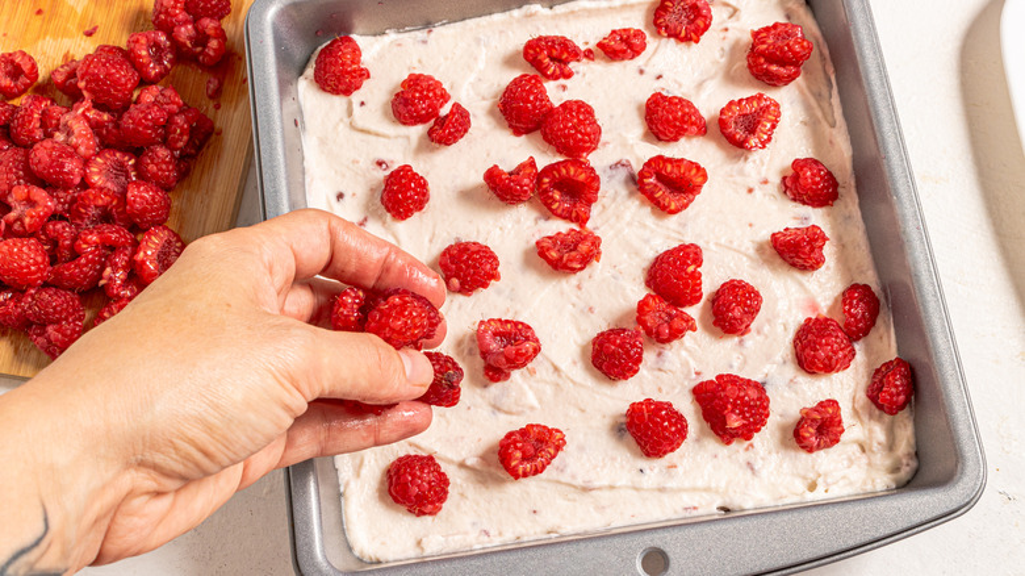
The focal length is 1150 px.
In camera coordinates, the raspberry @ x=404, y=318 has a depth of 34.0 centimetres.
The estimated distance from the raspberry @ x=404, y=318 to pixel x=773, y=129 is 15.3 centimetres.
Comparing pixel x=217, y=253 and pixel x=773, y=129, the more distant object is pixel x=773, y=129.
